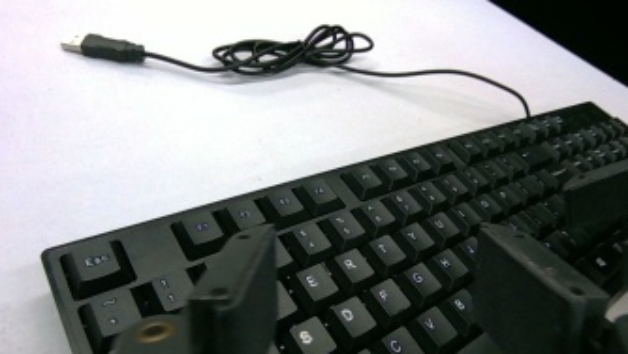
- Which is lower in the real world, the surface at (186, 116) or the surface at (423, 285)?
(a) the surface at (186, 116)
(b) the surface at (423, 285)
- (a)
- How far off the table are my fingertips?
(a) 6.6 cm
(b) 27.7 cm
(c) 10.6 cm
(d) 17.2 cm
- (a)
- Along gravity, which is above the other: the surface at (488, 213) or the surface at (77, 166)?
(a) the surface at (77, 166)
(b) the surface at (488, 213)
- (b)
